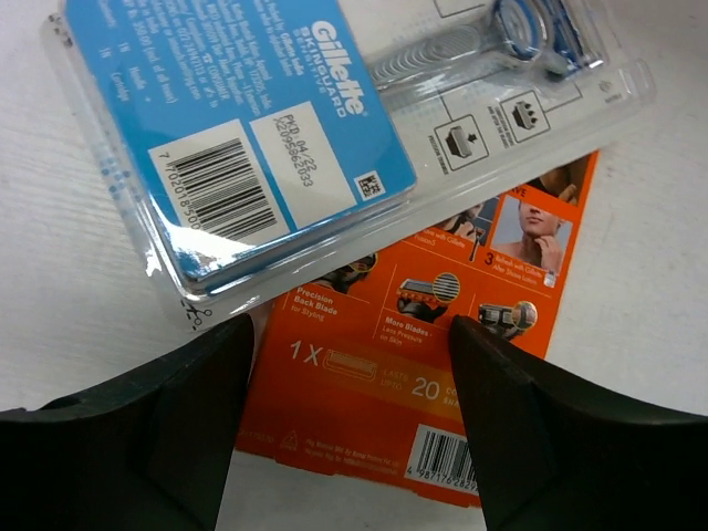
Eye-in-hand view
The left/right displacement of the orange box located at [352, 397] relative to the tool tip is 3 mm to the right.
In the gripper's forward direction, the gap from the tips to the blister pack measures 18 mm.
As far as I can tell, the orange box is 137 mm from the camera.
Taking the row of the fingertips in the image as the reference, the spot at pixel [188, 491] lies below it.
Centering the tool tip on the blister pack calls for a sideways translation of 18 mm to the left.
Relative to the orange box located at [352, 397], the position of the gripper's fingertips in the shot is higher.
